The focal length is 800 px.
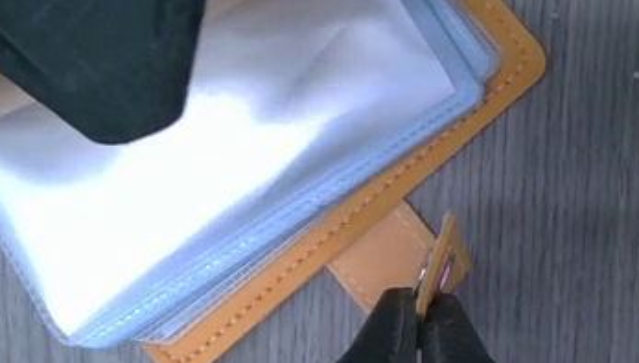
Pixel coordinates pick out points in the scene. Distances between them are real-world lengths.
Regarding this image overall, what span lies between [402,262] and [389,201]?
13 mm

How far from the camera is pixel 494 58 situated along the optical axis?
157 mm

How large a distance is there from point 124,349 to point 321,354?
0.04 meters

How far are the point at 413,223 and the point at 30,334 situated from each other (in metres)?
0.09

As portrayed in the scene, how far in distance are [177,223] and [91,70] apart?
0.07 m

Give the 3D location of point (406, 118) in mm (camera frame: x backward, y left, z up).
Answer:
(-153, -17, 12)

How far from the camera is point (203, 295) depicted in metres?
0.17

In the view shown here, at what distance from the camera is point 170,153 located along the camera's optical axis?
0.508ft

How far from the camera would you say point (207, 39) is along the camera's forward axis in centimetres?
15.3

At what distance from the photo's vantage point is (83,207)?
15.7cm

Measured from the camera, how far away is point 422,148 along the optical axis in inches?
6.35

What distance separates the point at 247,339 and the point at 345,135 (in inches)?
2.06

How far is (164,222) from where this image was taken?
15.5 centimetres

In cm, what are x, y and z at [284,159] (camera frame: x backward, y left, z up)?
(-15.3, 0.6, 0.4)

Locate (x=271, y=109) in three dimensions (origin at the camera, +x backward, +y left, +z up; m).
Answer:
(-0.153, 0.008, 0.013)

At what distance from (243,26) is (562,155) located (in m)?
0.07

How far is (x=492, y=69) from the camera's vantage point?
15.7 centimetres

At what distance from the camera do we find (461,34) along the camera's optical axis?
155 millimetres
